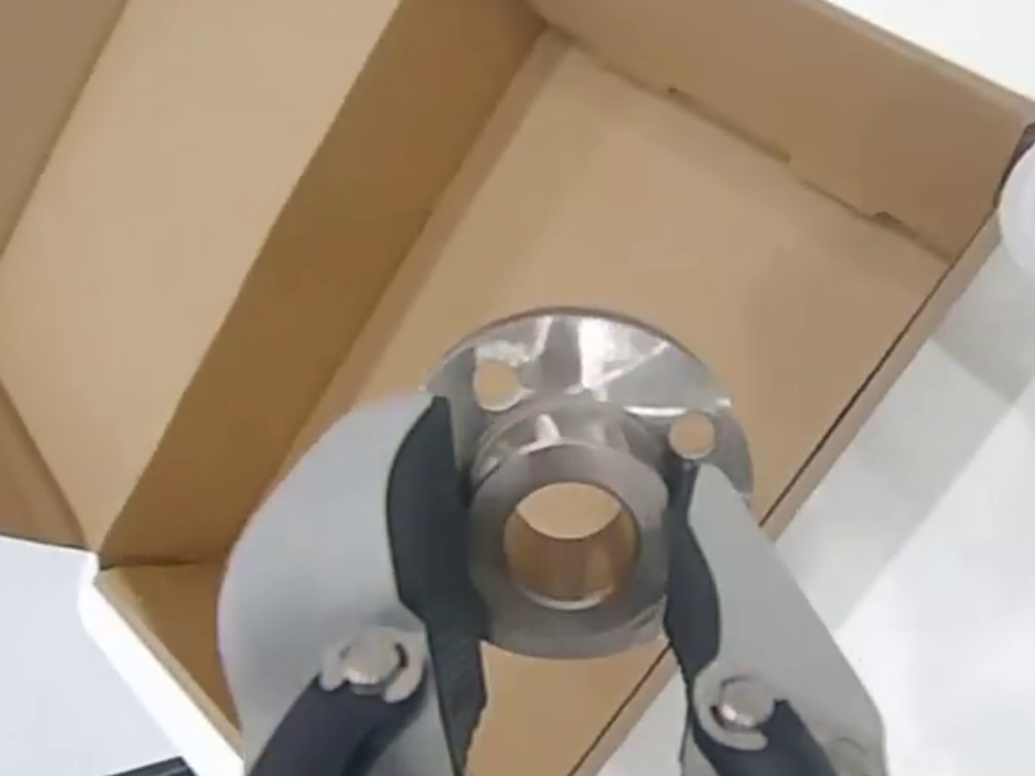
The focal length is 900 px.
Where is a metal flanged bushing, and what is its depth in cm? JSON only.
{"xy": [574, 409], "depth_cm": 13.4}
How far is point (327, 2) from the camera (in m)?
0.341
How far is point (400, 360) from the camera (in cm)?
38.2
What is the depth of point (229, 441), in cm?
38.3
